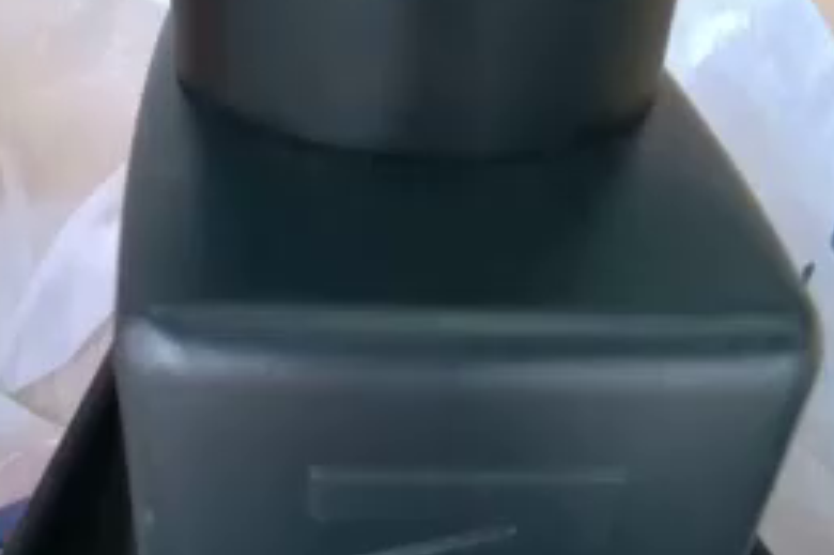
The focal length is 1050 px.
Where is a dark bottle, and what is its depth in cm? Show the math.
Position in the image: (466, 354)
Edge pixels: (120, 311), (809, 311)
Apparent size = 809 - 120 = 689 px
Physical size: about 3.4 cm
Depth = focal length * physical size / apparent size = 1050 * 3.4 / 689 = 5.2 cm
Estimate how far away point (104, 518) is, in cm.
9.0
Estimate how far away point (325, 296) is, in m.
0.050
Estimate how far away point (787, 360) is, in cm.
4.9
